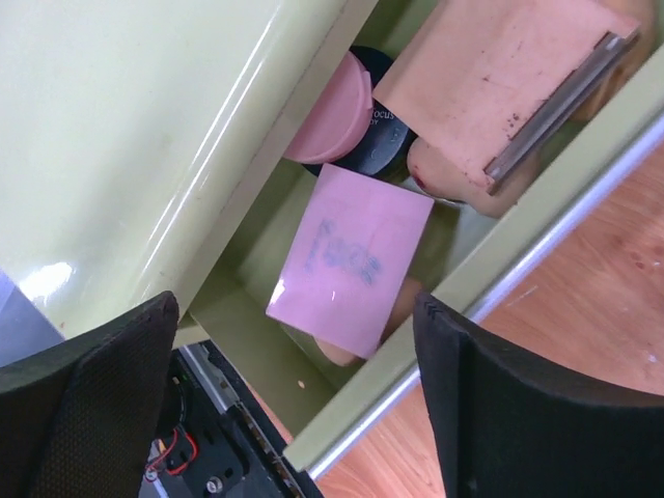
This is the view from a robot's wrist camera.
The lid seen at column 329, row 135 — depth? Round it.
Answer:
About 19 cm from the camera.
Figure out whether the lid seen at column 329, row 135 lies left or right of the hand.
Answer:
For the lid seen at column 329, row 135, it's right.
